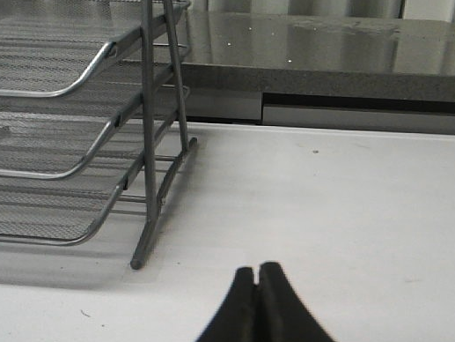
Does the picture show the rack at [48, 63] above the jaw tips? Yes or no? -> Yes
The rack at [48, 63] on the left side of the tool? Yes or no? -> Yes
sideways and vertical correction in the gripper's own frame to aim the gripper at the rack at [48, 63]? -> Left 18.0 cm, up 3.2 cm
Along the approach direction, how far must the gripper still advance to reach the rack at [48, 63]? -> Around 28.4 cm
